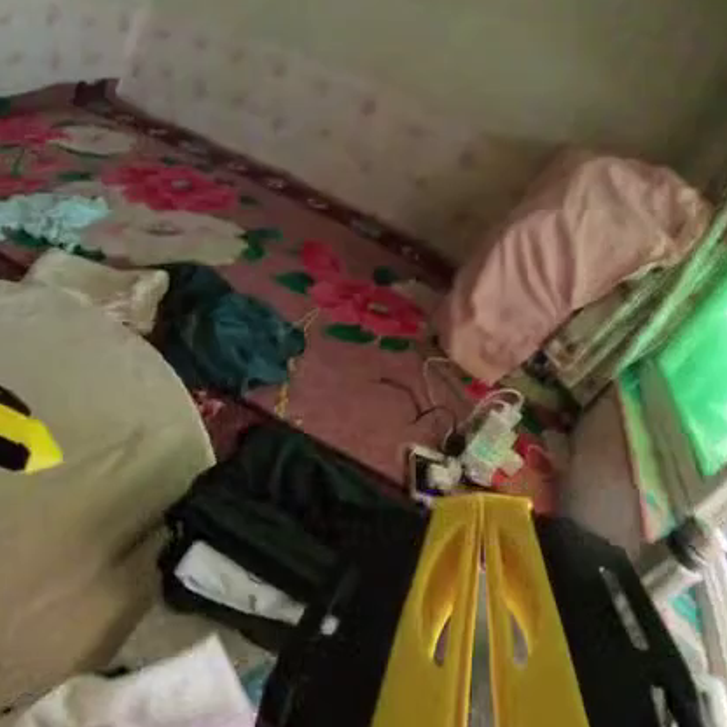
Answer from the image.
The surface at (x=257, y=371) is how far from the camera? A rough figure will do.
1.2m
The surface at (x=231, y=399) — depth? A rough figure will do.
1.1m
What's the camera depth reading for the surface at (x=663, y=112)? A rough figure will do.
1.9m
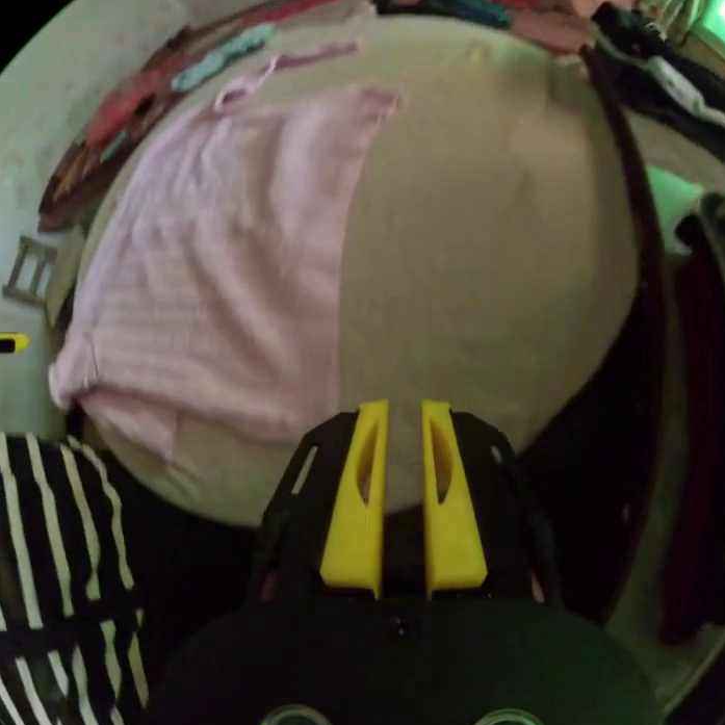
The surface at (x=251, y=354) is how far from the camera? A rough figure will do.
0.3m
The surface at (x=265, y=214) — depth? A rough figure will do.
0.3m
What's the camera depth reading for the surface at (x=155, y=338)? A rough figure will do.
0.3m
